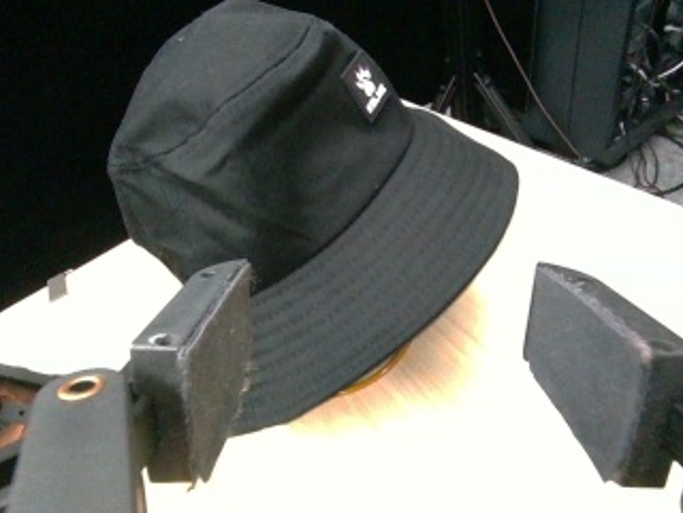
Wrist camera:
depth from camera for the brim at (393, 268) 23.3 cm
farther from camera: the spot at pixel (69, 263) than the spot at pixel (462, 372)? yes
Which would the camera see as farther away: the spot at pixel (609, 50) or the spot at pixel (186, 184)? the spot at pixel (609, 50)
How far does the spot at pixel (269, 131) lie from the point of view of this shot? 21.7 cm
